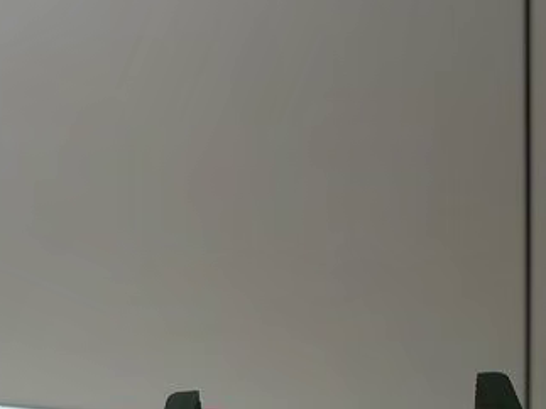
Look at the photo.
Depth of the surface at 256,330 from the viewer, in metres? Answer in JSON.
Answer:
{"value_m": 0.55}
Depth of the surface at 39,122 from the viewer, in metres? Answer in JSON.
Answer:
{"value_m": 0.56}
Depth of the surface at 425,16 from the viewer, in metres? Answer in JSON.
Answer:
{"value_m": 0.43}
Depth of the surface at 470,321 from the viewer, in metres? Answer in JSON.
Answer:
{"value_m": 0.49}
Depth of the surface at 511,354 from the viewer, in metres? Answer in JSON.
Answer:
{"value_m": 0.48}
Depth of the surface at 259,215 from the viewer, in metres? Answer in JSON.
Answer:
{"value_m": 0.52}
In this picture, how far from the camera is the surface at 499,105, in metres? Answer in JSON.
Answer:
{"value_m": 0.43}
The surface at 470,321 is how far from the surface at 256,330, in metres? Answer in JSON.
Answer:
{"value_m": 0.17}
